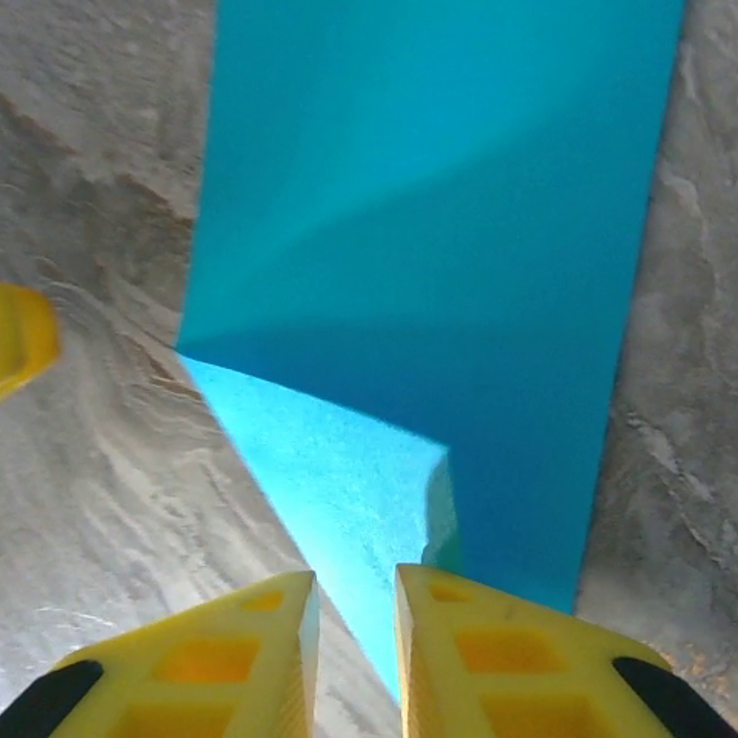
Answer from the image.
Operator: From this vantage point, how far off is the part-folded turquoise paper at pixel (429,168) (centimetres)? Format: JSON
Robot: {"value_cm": 11.4}
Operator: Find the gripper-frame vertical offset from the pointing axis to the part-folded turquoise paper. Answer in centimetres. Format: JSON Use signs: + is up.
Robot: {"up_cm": 5.8}
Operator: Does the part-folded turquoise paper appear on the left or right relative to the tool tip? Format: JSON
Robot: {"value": "right"}
